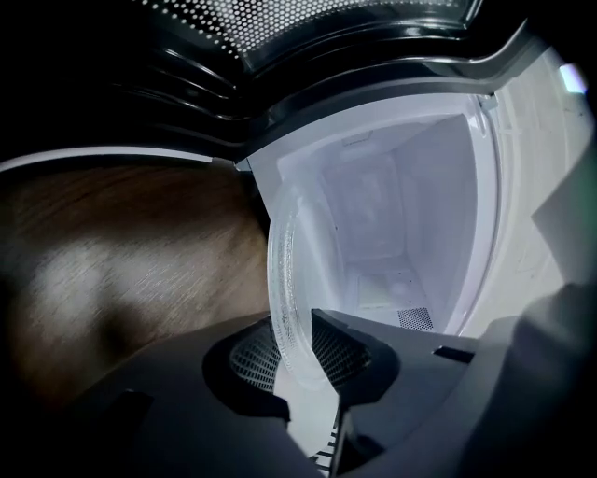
The depth at pixel (361, 173) is 32.2 centimetres.
Comparing pixel (402, 315) and pixel (365, 165), the more distant object is pixel (365, 165).
Measured from the camera, pixel (181, 271) is 8.1 centimetres away.
As for pixel (406, 301) and pixel (330, 126), the farther away is pixel (406, 301).
The range from the camera to pixel (237, 253) is 13.0 centimetres.
